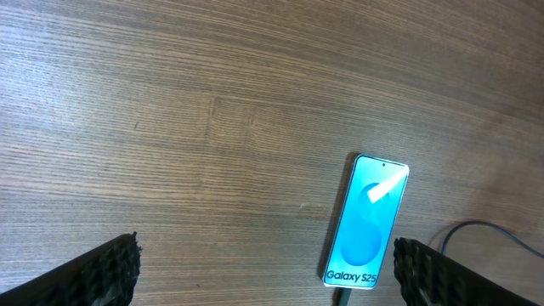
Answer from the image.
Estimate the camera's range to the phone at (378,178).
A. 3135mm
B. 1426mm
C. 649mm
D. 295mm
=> D
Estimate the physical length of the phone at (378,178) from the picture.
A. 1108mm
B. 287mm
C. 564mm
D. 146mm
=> D
